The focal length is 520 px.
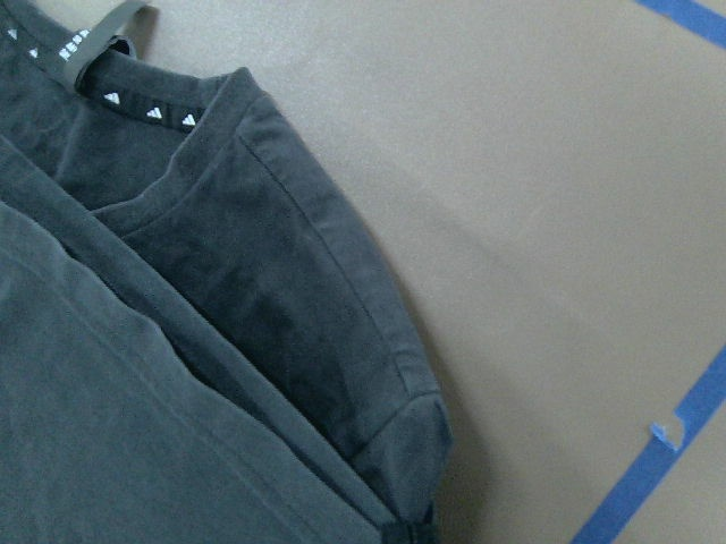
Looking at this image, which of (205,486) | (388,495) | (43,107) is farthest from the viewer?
(43,107)

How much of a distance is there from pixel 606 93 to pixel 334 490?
0.17m

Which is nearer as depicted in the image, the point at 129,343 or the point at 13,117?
the point at 129,343

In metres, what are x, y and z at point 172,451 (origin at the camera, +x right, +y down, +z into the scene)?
(-0.072, 0.068, 0.197)

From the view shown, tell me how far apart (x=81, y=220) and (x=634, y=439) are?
234mm

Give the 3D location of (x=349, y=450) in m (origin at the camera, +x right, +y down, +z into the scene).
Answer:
(-0.005, 0.063, 0.183)

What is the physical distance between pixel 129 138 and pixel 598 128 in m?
0.19

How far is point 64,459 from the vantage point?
215mm

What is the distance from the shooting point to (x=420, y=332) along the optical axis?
0.20m

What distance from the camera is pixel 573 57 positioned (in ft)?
0.64

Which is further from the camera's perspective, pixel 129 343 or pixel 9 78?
pixel 9 78

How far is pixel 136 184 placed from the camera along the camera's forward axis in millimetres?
229

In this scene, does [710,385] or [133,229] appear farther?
[133,229]

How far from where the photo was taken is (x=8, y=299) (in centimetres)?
23.5

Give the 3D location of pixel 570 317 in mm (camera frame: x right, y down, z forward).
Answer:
(72, 17, 184)

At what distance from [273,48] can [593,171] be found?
0.14 metres

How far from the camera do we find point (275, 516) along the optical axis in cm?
17.9

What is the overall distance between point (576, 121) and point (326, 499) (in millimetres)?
159

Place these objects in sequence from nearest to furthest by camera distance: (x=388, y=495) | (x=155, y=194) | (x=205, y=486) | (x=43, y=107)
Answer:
(x=388, y=495) → (x=205, y=486) → (x=155, y=194) → (x=43, y=107)

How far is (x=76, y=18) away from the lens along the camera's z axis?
252 millimetres

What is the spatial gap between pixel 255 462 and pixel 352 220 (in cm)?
9.4

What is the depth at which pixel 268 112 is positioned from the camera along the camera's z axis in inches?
8.27

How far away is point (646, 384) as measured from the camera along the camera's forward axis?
17.6 cm
